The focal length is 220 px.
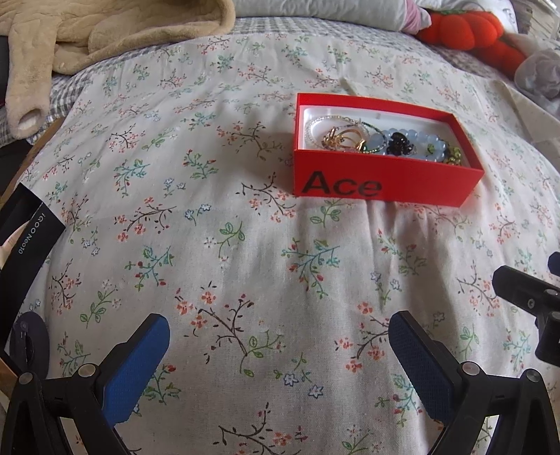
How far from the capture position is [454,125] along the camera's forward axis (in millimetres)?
216

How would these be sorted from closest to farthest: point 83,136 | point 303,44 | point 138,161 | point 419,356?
point 419,356
point 138,161
point 83,136
point 303,44

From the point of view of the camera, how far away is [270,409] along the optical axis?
0.136 metres

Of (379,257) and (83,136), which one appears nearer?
(379,257)

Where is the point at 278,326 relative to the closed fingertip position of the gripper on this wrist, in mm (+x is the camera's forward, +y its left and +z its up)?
(40, 1, -28)

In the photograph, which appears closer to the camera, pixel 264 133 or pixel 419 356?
pixel 419 356

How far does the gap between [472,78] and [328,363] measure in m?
0.643

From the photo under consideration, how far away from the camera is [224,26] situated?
381 millimetres

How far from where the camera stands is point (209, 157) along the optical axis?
0.257 metres

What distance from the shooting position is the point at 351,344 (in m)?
0.162

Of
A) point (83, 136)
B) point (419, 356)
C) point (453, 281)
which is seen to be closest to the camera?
point (419, 356)

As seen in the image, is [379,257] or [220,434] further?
[379,257]

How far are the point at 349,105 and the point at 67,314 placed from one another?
1.117ft

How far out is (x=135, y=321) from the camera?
0.536 ft

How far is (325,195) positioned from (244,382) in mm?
172

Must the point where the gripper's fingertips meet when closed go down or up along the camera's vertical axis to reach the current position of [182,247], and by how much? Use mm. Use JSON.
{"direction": "up", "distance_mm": 25}

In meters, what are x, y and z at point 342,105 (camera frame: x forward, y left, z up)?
(0.240, -0.065, 0.136)

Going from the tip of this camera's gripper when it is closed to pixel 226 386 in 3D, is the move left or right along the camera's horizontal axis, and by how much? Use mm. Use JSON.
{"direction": "left", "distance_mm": 35}

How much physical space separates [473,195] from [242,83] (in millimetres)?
381

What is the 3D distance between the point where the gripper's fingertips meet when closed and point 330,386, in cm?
7.3

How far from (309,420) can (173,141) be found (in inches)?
11.93

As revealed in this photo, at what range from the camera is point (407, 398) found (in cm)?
13.5

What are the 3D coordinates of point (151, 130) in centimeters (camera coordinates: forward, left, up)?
(28.5, 16.9, 13.8)

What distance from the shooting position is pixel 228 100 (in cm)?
32.1

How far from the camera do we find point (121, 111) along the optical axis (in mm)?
333

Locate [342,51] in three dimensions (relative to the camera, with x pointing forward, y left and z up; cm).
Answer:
(38.2, -11.6, 34.5)

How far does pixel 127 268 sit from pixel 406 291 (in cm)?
22.9
